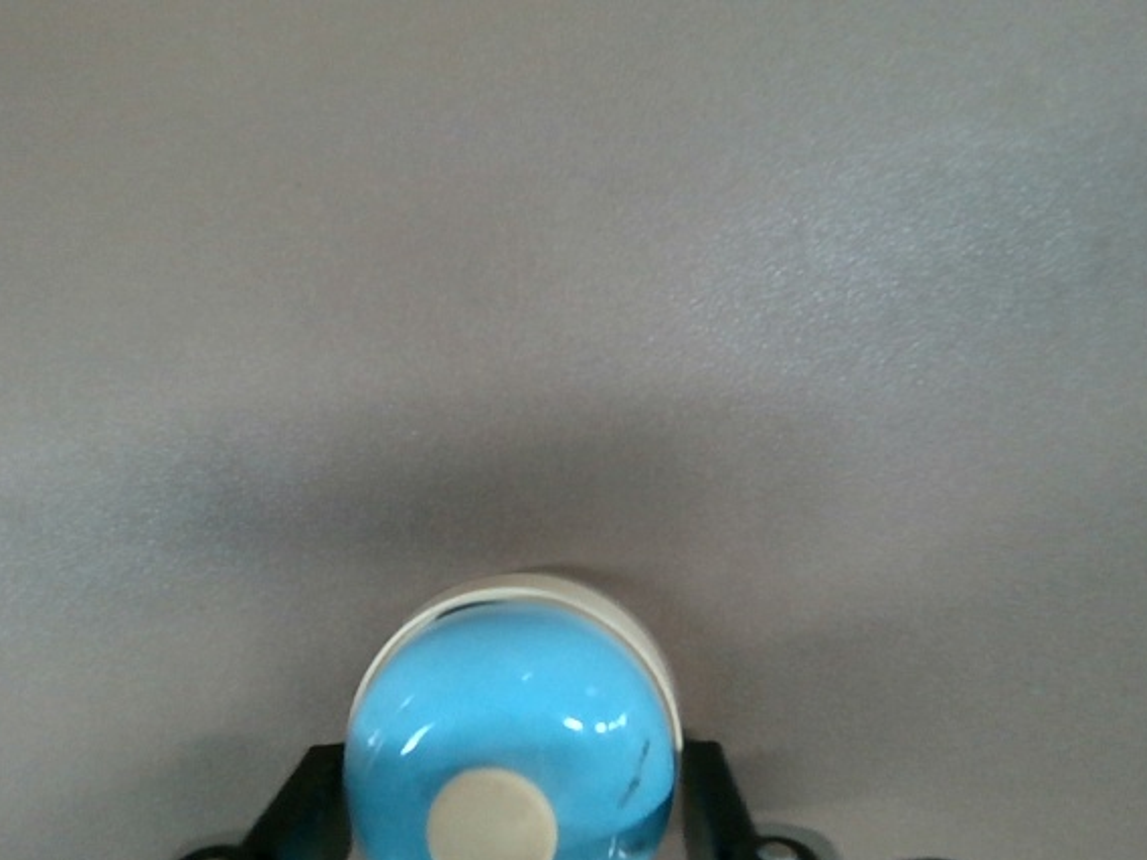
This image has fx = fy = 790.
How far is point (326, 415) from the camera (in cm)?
15.7
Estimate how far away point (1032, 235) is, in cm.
14.2
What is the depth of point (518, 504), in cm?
15.6
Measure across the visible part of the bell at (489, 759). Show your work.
Actual size: about 5.4 cm
Endpoints: (346, 759), (676, 759)
Size in pixels = 676 - 346 = 330 px
